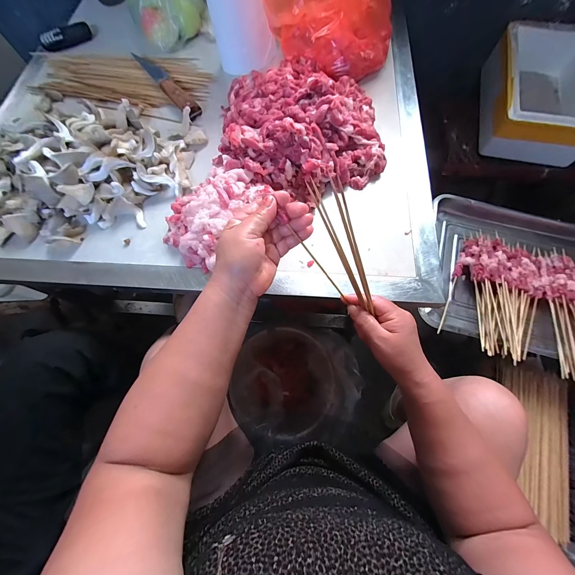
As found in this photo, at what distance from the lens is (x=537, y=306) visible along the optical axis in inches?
20.69

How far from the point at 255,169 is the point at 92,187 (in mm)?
258

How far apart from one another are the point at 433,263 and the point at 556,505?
1.768 ft

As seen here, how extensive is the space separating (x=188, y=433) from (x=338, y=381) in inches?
14.99

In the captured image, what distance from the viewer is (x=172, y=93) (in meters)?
0.502

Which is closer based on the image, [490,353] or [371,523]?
[371,523]

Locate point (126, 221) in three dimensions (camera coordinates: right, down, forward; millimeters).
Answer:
(-274, -112, 435)

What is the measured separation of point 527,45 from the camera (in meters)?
0.754

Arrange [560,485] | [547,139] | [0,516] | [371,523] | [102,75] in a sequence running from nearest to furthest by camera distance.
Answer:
[371,523] < [0,516] < [560,485] < [102,75] < [547,139]

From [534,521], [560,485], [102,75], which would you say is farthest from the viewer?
[102,75]

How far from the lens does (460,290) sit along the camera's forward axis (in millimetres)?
573

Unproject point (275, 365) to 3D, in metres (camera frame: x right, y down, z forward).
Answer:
(-0.032, 0.212, 0.693)

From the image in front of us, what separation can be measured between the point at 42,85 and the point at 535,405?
125.5cm

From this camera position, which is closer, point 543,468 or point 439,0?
point 543,468

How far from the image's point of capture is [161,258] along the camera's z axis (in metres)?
0.404

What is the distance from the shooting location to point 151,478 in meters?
0.226

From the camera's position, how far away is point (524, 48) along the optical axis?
0.765 meters

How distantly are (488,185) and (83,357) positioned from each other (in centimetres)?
119.7

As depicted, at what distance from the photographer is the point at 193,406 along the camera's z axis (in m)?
0.254

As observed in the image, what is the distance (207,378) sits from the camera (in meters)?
0.262

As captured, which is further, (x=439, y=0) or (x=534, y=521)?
(x=439, y=0)

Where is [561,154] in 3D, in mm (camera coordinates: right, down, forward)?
(704, -341, 657)

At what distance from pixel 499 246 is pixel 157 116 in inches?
30.48
